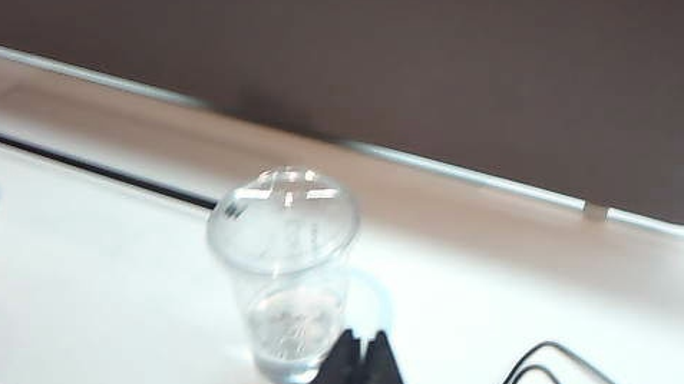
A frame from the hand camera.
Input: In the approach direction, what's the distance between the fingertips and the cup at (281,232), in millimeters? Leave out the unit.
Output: 245
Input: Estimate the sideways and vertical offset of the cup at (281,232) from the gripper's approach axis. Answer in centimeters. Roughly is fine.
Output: 9 left, 20 down
